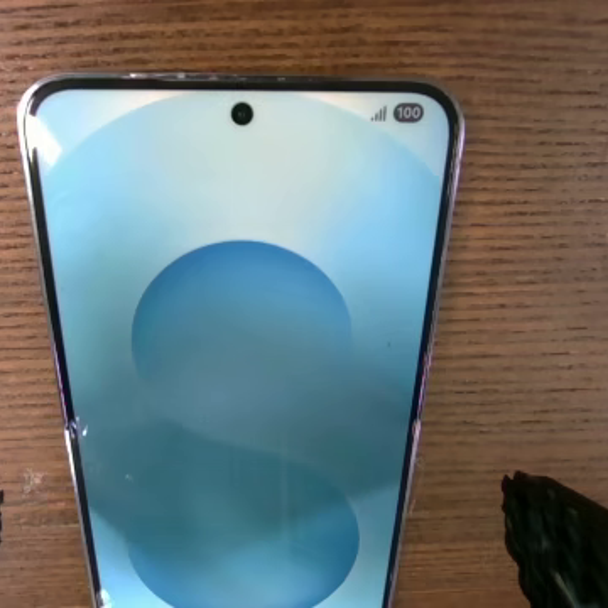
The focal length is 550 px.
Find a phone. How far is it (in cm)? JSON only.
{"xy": [242, 196], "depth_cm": 9.7}
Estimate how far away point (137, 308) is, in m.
0.104
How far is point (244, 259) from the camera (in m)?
0.101
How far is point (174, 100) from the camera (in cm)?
9.1
